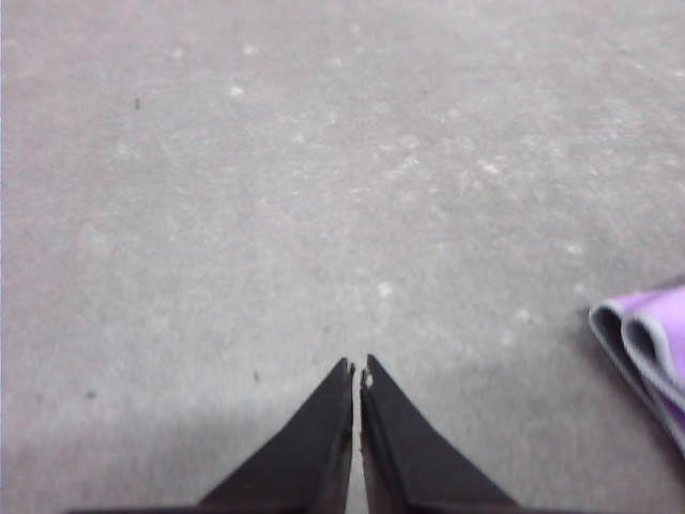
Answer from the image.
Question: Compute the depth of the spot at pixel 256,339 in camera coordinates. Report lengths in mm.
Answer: about 250 mm

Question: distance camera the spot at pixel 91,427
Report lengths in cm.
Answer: about 21.4 cm

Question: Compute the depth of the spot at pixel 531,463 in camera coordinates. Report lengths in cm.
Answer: about 21.6 cm

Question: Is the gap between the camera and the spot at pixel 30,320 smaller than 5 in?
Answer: no

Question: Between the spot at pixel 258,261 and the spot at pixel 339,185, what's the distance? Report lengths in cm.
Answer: about 8.7 cm

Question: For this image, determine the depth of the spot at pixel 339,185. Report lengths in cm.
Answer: about 33.8 cm

